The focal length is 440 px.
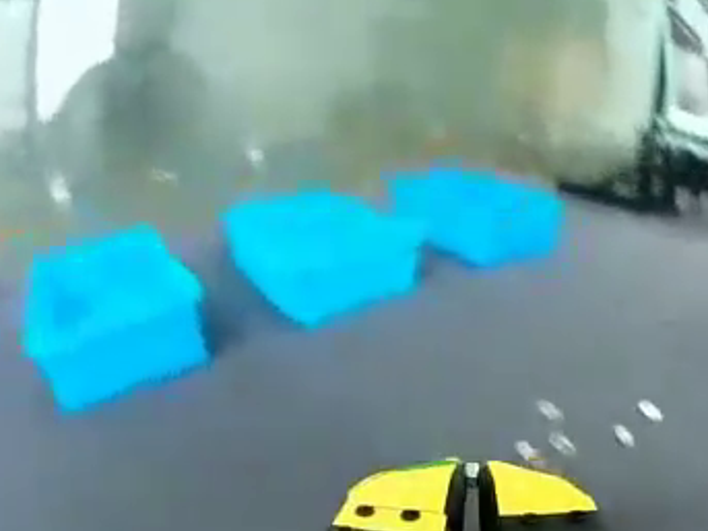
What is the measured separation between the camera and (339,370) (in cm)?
26.7

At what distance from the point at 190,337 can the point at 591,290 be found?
334mm

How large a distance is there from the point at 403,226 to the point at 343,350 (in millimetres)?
131

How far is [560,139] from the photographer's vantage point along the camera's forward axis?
905mm

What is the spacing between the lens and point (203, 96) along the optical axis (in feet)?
1.60

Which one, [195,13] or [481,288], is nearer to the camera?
[481,288]

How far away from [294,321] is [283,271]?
0.04m

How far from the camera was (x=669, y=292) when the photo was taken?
0.35 metres

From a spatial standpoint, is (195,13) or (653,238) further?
(653,238)

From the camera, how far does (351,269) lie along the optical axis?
32.0 cm

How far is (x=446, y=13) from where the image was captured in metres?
0.63

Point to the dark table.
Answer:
(112, 523)

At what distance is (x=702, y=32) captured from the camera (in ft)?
2.19

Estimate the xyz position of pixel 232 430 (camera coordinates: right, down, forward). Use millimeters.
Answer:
(-69, 85, 218)

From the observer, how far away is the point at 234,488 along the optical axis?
182mm

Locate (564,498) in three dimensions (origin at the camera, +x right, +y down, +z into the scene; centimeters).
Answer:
(4.2, 5.0, 7.5)

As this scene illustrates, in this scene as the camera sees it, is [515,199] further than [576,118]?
No

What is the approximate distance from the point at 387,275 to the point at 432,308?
0.04 m
